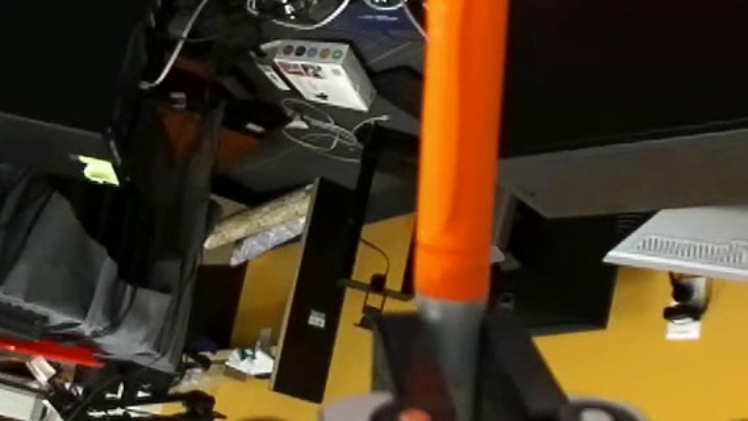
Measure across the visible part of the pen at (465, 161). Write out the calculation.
Real span: about 1.2 cm
Endpoints: (419, 159), (495, 163)
Apparent span = sqrt((495 - 419)^2 + (163 - 159)^2) = 76 px
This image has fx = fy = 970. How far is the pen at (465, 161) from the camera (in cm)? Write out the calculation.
Distance from the camera = focal length * real span / apparent span = 970 * 1.2 / 76 = 15.3 cm
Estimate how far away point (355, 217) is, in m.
2.769
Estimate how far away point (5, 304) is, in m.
1.642
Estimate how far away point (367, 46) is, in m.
2.008
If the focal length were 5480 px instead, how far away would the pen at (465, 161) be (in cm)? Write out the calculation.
Distance from the camera = focal length * real span / apparent span = 5480 * 1.2 / 76 = 86.5 cm
